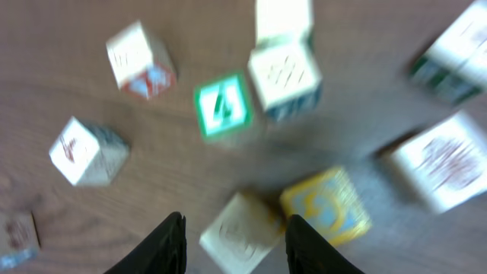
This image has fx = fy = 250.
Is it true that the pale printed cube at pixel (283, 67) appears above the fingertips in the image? Yes.
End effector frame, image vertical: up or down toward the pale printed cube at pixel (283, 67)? Nudge it up.
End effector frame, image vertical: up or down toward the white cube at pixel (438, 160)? Nudge it up.
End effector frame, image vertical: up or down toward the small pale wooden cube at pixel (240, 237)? Nudge it down.
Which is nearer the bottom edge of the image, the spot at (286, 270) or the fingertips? The spot at (286, 270) is nearer the bottom of the image than the fingertips.
